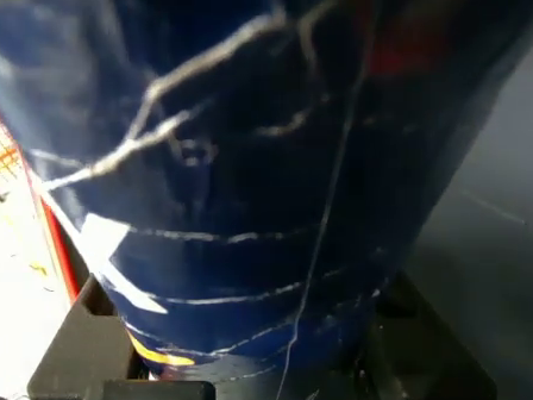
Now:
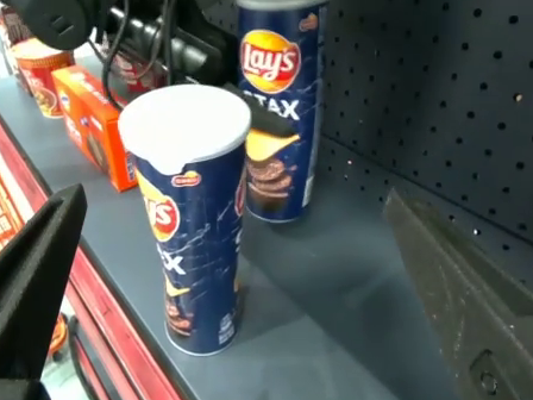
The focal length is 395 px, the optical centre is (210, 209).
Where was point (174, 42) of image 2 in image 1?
out of view
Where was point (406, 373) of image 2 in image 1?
out of view
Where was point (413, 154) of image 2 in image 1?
out of view
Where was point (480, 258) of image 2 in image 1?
on the gripper
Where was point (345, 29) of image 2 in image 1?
out of view
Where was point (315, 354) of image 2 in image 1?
out of view
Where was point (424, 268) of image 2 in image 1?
on the gripper
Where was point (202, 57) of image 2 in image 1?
out of view
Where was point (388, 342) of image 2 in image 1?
out of view
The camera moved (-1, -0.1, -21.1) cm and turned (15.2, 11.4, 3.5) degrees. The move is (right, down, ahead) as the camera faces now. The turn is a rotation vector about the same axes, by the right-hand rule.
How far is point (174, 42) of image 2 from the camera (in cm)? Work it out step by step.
In image 1: out of view, so can't triangulate
Depth by eye ≈ 32.1 cm
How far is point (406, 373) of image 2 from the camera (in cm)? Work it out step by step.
In image 1: out of view, so can't triangulate
Depth by eye ≈ 31.4 cm
